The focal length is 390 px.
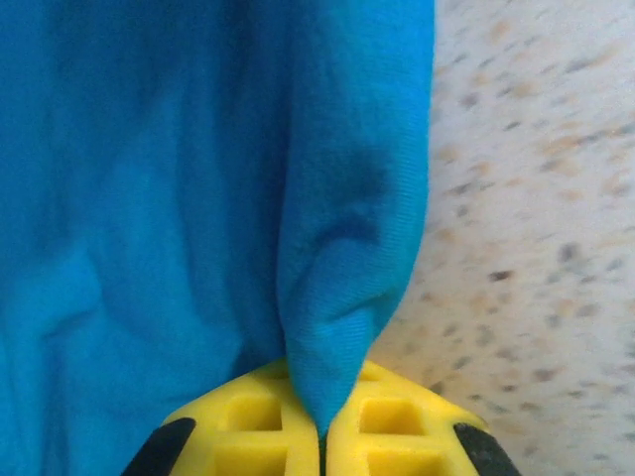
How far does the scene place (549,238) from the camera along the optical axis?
0.07 meters

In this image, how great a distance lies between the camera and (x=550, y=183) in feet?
0.21

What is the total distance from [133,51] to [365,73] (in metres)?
0.07

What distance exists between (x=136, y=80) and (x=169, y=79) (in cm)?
1.2

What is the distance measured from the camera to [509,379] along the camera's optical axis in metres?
0.07

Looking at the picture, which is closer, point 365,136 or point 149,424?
point 365,136

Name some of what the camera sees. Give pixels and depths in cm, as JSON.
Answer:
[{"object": "t-shirt", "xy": [150, 198], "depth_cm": 10.2}]

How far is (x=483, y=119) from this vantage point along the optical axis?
68mm

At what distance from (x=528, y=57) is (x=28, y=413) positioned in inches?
6.82

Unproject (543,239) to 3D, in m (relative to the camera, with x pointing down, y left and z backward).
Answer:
(0.000, -0.039, -0.067)

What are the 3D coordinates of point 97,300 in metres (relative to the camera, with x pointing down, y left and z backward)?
(0.019, 0.066, -0.115)

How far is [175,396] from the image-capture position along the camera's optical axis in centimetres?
10.7

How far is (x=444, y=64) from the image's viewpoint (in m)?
0.07

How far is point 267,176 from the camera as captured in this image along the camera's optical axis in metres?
0.09

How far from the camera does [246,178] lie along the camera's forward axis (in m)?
0.09

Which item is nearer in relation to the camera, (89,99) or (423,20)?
(423,20)

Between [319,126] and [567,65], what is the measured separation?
0.04 metres
